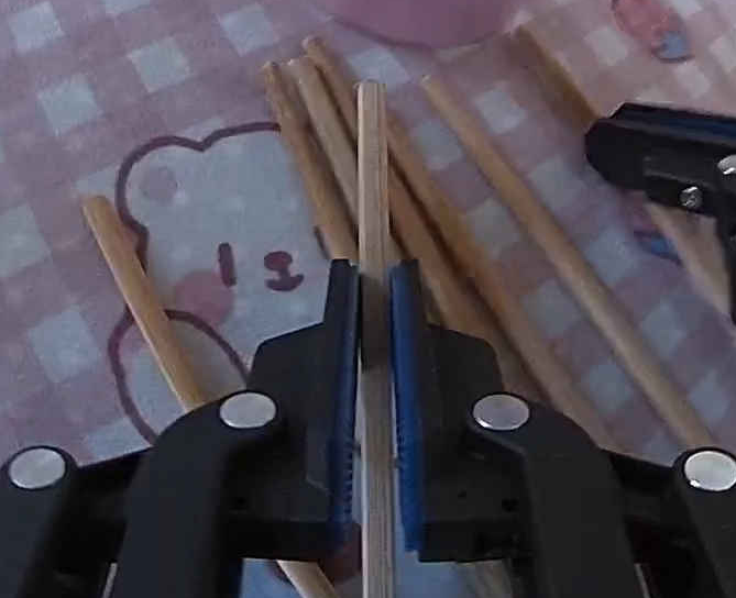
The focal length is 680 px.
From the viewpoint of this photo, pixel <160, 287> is 5.3 in away.
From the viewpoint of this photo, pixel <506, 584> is 5.3 in away.
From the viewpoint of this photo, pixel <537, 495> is 2.8 in away.
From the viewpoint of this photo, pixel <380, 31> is 6.4 in away.
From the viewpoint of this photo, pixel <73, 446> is 4.8 in away.
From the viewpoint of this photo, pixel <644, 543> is 2.9 in away.
